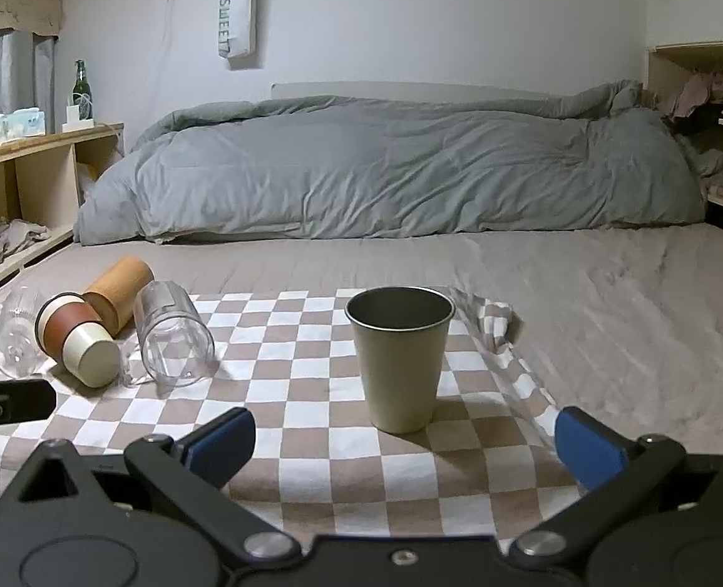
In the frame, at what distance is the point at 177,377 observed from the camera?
17.78 inches

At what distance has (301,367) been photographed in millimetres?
467

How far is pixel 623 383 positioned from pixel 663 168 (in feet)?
3.272

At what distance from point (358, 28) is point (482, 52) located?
0.426 meters

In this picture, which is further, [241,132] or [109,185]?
[241,132]

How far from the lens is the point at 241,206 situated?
3.784ft

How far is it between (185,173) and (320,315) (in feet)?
2.618

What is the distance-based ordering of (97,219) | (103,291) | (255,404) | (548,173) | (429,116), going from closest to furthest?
(255,404), (103,291), (97,219), (548,173), (429,116)

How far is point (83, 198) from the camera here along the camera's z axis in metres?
1.292

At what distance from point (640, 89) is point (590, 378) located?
1365mm

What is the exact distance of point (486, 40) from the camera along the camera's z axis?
1379 mm

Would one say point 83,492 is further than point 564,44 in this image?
No

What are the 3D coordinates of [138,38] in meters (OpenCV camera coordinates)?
(-0.810, -0.888, 1.330)

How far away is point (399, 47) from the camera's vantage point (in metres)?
1.391

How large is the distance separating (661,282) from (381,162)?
76.9 centimetres

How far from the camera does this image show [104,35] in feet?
4.308

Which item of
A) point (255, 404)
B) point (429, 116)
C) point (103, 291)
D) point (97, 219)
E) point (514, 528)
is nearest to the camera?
point (514, 528)

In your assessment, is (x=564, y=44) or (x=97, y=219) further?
(x=564, y=44)

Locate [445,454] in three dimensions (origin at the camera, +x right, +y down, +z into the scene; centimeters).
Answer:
(6.3, 12.5, 34.1)

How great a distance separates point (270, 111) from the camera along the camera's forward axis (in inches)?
54.84

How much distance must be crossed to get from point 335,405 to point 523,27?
151.1cm

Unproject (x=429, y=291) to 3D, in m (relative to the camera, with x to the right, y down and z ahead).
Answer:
(0.054, -0.001, 0.371)

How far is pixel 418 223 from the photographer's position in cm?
118.1
